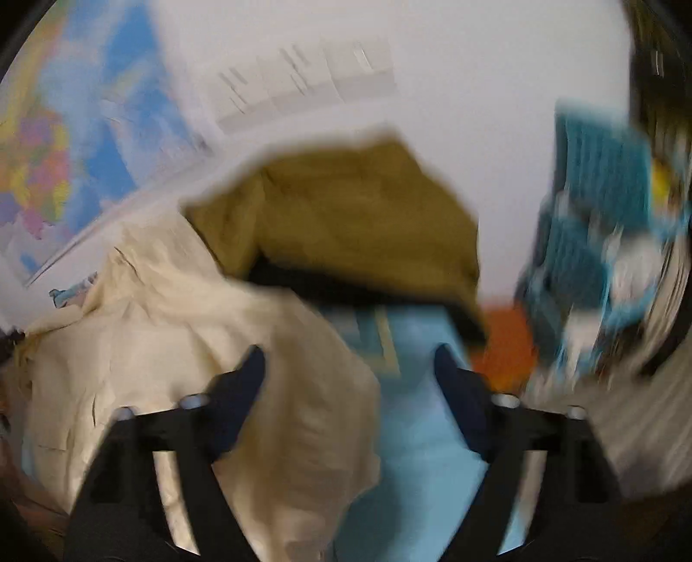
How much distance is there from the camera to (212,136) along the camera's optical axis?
0.310 m

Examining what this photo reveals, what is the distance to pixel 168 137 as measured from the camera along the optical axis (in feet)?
0.954

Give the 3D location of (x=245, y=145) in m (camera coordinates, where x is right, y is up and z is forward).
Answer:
(-0.148, 0.197, 0.332)

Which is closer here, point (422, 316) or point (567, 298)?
point (422, 316)

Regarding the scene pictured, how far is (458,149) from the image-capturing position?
371mm

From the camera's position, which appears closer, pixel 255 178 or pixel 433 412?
pixel 433 412

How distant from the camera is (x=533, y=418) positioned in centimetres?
6.0

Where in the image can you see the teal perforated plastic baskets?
(606,225)

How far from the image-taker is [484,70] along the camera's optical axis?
0.271m

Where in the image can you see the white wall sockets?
(302,82)

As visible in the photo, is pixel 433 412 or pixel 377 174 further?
pixel 377 174

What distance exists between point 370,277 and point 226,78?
32.3 centimetres

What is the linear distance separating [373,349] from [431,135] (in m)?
0.327

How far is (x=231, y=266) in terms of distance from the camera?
24.5cm

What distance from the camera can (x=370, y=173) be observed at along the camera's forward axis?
289 mm

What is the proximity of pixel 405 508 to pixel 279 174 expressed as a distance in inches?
13.82

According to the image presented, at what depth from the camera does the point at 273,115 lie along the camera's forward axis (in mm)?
308

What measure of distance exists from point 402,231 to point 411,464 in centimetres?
20.7

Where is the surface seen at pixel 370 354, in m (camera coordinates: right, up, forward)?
(0.019, -0.061, 0.219)
